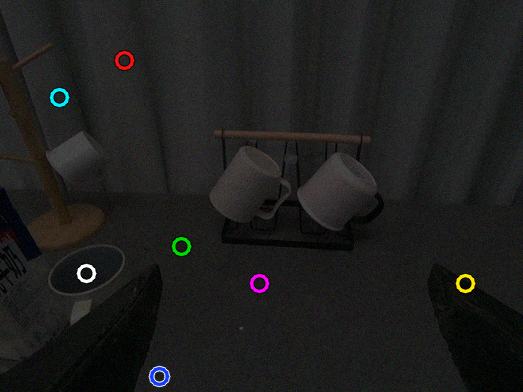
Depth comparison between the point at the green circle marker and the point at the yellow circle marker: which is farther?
The point at the green circle marker.
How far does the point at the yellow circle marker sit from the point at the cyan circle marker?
69.9 centimeters.
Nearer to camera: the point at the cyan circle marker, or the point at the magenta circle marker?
The point at the magenta circle marker.
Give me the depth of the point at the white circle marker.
40.5 centimeters.
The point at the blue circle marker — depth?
35.8 centimeters.
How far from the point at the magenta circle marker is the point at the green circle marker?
15.8 centimeters.
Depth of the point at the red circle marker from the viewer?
55.7 centimeters.
